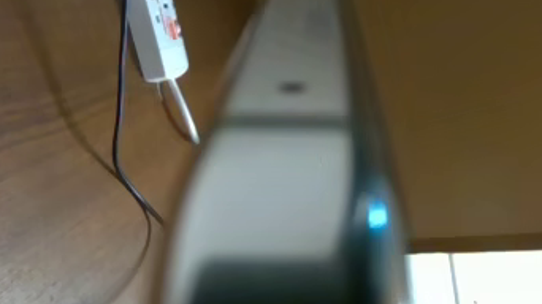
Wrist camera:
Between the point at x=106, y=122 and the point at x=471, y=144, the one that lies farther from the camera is the point at x=471, y=144.
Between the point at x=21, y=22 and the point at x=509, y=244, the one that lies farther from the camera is the point at x=509, y=244.
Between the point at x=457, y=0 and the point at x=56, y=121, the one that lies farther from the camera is the point at x=457, y=0.
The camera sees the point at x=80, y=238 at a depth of 40.6 centimetres.
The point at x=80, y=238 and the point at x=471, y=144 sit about 64.9 centimetres from each other.
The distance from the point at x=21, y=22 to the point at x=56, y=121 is 7.3 centimetres.
